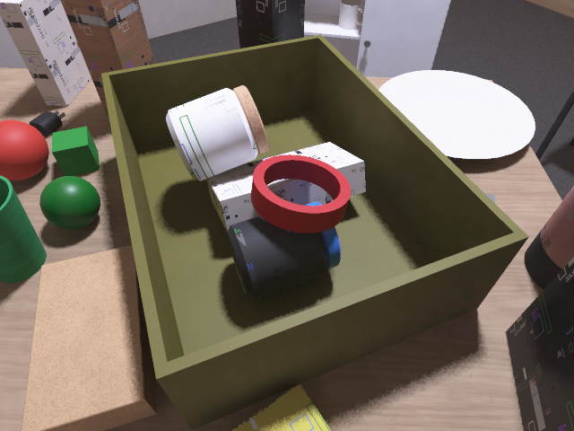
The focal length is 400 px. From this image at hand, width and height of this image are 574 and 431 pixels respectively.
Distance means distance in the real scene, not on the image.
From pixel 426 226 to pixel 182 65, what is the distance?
0.365 metres

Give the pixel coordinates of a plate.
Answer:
(462, 112)

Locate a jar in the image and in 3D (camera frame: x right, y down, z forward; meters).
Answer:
[217, 132], at (-0.074, -0.088, 0.424)

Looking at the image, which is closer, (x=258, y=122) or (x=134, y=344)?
(x=134, y=344)

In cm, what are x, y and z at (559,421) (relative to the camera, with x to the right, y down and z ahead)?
(19.9, 15.1, 28.7)

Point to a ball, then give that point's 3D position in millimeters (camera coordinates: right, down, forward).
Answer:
(70, 202), at (-239, -14, 443)

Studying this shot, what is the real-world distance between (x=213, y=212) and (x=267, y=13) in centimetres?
28.1

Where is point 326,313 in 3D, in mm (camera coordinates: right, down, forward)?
(27, 68, 276)

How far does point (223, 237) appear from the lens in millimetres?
471

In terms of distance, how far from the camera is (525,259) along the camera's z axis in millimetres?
449

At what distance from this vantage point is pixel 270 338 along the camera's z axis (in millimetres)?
269

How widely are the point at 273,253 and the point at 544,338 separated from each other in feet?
0.780

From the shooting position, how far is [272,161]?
406 mm

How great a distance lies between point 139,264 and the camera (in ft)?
0.998

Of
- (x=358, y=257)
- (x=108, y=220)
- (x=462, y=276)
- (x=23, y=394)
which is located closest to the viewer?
(x=462, y=276)

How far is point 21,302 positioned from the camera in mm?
419

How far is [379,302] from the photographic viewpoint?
0.974ft

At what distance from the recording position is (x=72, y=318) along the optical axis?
0.362 metres

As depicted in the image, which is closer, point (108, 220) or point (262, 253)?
point (262, 253)

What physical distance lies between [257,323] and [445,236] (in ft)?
0.701
